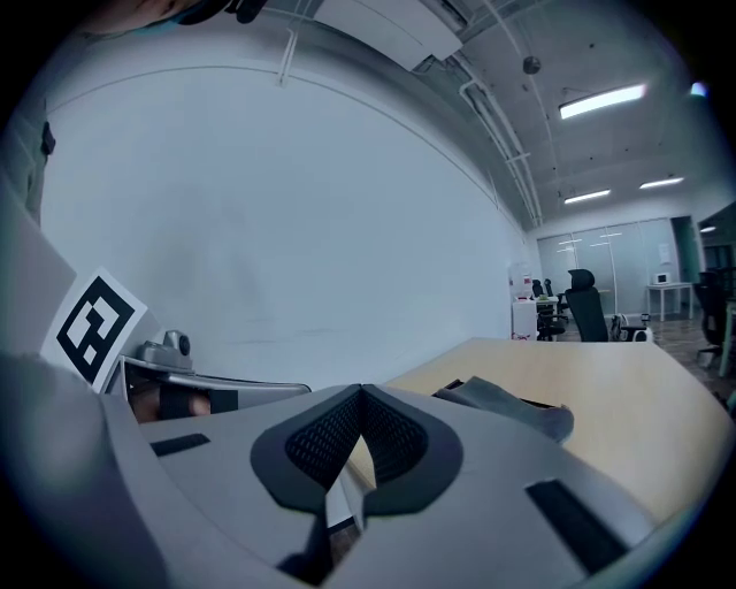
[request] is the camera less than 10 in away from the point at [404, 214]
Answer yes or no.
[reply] No.
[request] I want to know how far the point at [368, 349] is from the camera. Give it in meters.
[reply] 0.560
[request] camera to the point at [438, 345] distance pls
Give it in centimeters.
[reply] 78.0
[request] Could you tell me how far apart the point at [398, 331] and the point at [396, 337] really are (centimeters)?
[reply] 2.4
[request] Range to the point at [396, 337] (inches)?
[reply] 24.9
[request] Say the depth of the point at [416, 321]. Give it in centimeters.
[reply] 70.2
